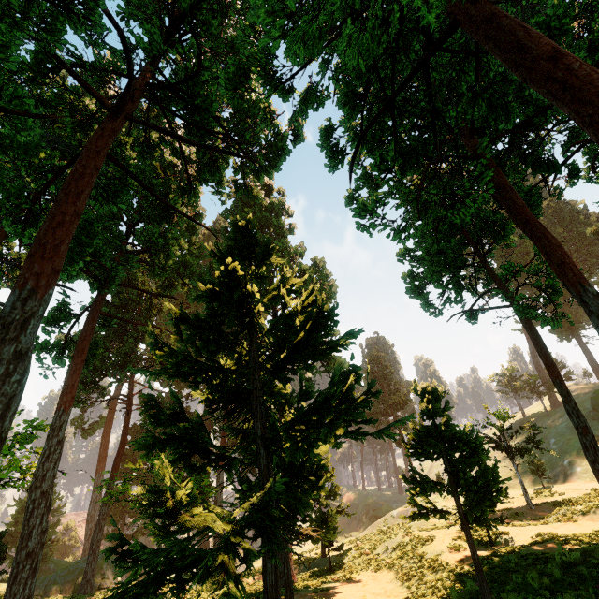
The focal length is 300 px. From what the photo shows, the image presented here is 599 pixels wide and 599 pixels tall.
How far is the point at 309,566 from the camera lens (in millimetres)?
23594

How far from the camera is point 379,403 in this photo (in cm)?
4703

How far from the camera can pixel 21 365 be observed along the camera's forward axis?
5.64 meters

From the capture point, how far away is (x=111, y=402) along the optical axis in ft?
161

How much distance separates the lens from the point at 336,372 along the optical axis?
600 centimetres

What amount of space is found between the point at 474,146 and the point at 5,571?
124ft

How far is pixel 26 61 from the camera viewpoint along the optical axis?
12383mm

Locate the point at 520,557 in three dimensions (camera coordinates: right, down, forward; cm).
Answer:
(841, 980, 1138)

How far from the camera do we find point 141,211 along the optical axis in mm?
19625

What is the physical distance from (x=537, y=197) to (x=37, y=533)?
27.8m

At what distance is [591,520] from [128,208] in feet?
101

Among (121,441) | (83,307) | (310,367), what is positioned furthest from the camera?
(121,441)

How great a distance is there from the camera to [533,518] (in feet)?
63.6

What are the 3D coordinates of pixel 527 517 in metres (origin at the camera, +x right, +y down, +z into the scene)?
(15.94, 15.22, 20.95)

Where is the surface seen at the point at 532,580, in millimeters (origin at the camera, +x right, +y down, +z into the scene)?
(6813, 8239, 8773)

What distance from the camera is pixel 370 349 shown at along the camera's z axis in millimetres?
76625

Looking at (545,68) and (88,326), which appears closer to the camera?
(545,68)

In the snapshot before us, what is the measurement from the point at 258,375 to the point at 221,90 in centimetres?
757

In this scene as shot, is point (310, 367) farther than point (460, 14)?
Yes

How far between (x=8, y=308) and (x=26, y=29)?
8962 millimetres

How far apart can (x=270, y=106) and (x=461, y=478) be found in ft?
52.4

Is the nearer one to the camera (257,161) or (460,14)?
(460,14)

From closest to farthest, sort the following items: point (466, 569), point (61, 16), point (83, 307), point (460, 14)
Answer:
point (460, 14), point (61, 16), point (466, 569), point (83, 307)
